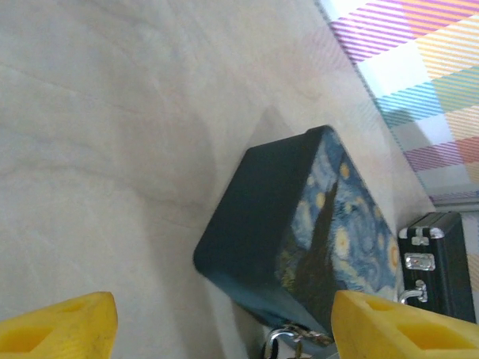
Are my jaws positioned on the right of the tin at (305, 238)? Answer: No
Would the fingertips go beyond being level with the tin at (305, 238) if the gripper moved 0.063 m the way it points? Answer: No
